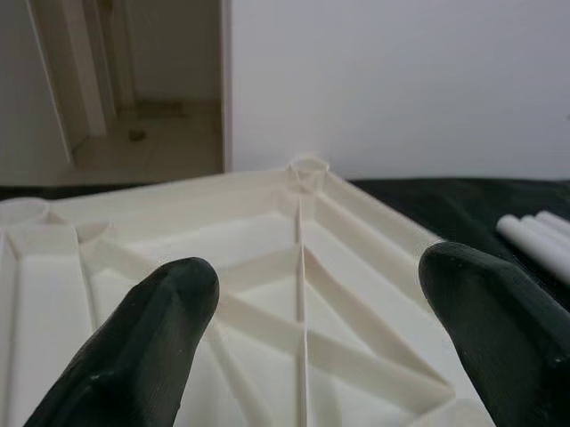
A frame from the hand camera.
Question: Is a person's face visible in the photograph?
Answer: No, none is visible.

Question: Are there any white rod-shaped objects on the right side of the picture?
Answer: Yes, white rod-shaped objects lie at the right side.

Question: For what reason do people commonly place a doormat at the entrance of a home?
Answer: A doormat allows people to wipe dirt and moisture from their shoes before entering.

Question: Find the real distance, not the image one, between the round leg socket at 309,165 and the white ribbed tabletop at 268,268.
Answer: 8.3 inches

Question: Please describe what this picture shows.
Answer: Two dark gripper fingers are positioned over a white ribbed plastic panel on a dark surface, with several white rods to the right and pale walls in the background.

